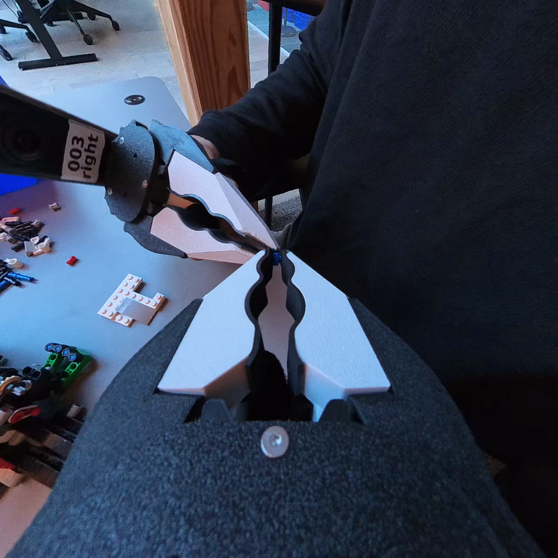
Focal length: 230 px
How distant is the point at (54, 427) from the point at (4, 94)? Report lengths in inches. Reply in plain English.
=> It's about 8.6 inches.
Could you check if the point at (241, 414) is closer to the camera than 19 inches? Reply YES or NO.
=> YES
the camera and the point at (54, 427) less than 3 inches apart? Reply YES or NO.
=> NO
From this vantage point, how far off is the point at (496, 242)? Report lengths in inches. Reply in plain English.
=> 5.4 inches or so.
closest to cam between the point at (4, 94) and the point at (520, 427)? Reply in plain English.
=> The point at (4, 94) is closest.
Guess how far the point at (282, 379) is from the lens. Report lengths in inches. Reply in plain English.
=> The depth is 8.4 inches.
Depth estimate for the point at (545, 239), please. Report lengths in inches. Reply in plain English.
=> It's about 4.7 inches away.
